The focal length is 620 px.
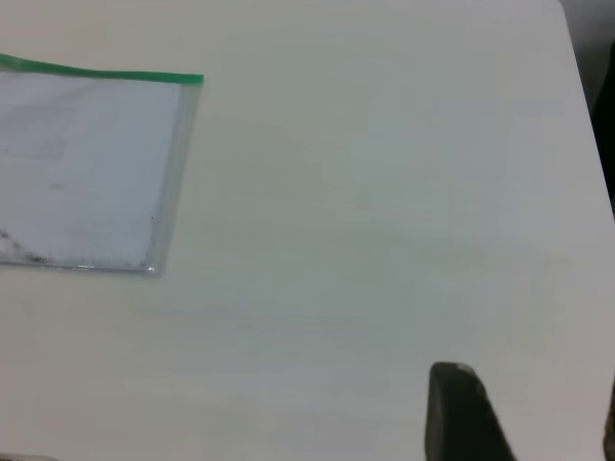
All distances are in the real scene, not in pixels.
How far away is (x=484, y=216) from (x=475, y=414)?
0.483 m

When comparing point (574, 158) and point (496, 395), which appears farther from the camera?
point (574, 158)

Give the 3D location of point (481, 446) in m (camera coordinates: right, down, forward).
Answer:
(0.026, 0.032, 0.094)

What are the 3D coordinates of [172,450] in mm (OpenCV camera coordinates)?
(-96, 157, 443)

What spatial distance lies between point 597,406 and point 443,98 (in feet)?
1.056

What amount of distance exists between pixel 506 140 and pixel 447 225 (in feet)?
0.398

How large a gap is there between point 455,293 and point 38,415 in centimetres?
33.6

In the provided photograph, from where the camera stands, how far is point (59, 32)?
65.6 cm

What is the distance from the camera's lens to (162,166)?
573mm

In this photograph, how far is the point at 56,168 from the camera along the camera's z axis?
565mm

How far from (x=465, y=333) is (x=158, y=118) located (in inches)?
13.66

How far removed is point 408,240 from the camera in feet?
1.794

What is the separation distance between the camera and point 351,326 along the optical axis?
0.501 metres

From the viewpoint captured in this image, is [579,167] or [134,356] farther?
[579,167]

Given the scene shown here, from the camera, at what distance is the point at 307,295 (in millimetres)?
513

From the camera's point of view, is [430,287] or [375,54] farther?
[375,54]

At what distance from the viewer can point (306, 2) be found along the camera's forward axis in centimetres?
70.2

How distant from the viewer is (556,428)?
1.537ft

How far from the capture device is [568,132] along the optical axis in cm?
62.4

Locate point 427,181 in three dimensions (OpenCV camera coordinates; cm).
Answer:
(11.1, -4.6, 58.2)

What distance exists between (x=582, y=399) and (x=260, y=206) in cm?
30.3
